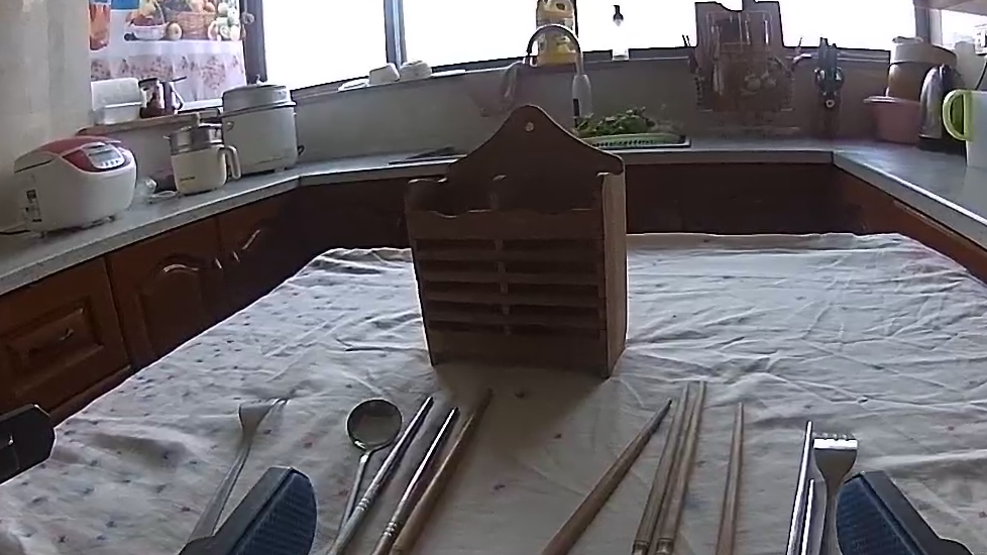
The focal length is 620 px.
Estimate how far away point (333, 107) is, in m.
2.149
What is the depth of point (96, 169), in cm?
107.9
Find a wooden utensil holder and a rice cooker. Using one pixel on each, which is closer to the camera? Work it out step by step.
Wooden utensil holder: at (519, 238), depth: about 41.5 cm
Rice cooker: at (82, 179), depth: about 104.6 cm
Depths: 41.5 < 104.6
Closer: wooden utensil holder
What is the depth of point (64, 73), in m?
1.248
